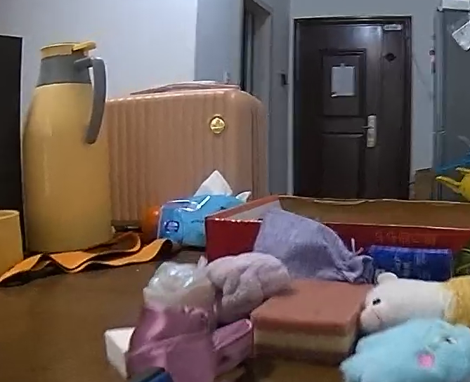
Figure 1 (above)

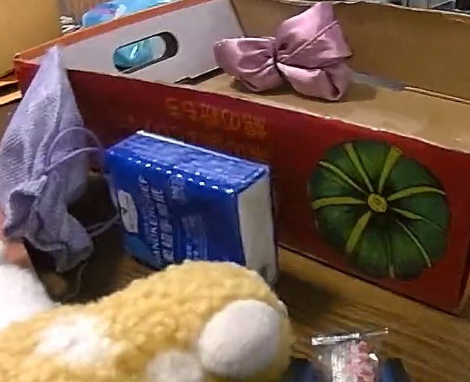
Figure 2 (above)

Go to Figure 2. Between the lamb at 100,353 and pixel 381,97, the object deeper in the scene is pixel 381,97.
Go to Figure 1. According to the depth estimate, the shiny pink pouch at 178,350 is 253 millimetres from the camera.
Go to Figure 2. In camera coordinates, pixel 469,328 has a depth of 175 millimetres.
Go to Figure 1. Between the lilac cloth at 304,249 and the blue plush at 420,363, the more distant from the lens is the lilac cloth.
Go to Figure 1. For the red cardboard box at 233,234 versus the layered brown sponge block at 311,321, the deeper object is the red cardboard box.
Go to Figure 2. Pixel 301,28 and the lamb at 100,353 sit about 312 millimetres from each other.
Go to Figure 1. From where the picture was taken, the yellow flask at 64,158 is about 730 millimetres away.
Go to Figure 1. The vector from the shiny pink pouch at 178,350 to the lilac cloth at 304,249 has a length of 222 millimetres.
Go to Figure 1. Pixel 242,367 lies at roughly 336 millimetres from the camera.
